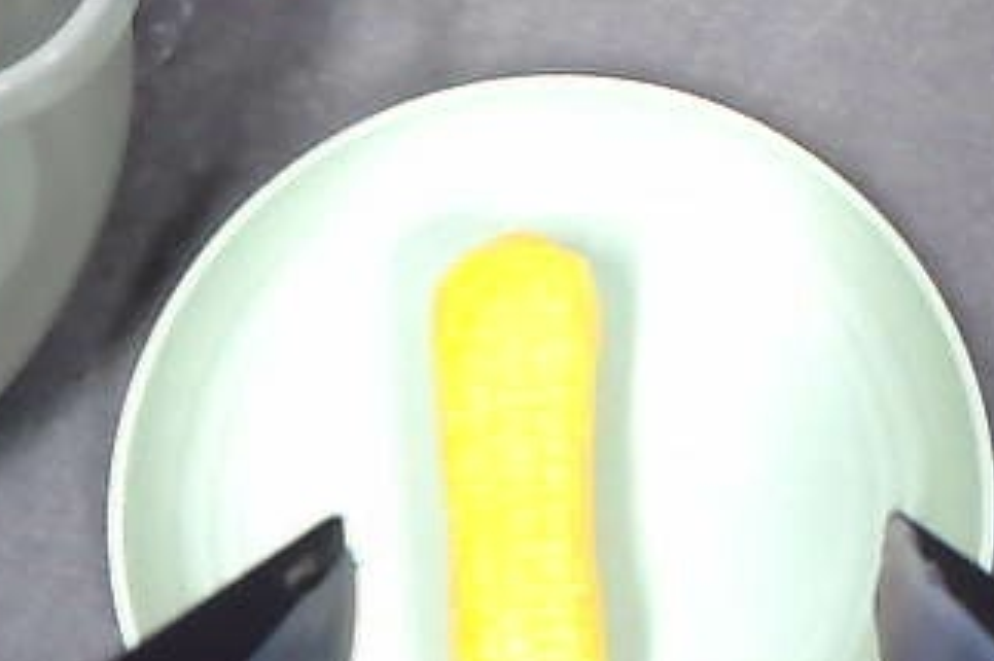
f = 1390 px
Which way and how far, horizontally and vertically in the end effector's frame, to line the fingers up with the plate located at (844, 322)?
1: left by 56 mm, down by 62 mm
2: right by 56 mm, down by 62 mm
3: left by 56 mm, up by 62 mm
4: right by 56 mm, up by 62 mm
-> 2
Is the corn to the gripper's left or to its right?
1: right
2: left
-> 2
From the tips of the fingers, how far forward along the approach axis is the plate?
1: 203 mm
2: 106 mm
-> 1
